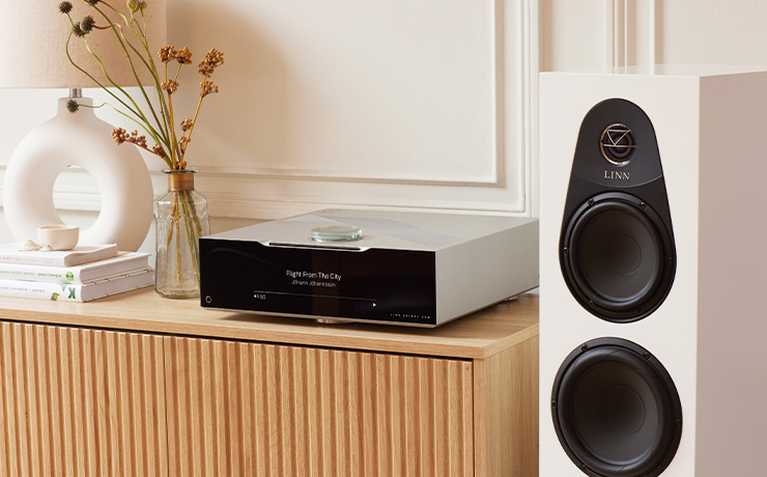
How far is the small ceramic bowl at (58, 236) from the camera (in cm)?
326.9
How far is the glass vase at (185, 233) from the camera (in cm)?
324.2
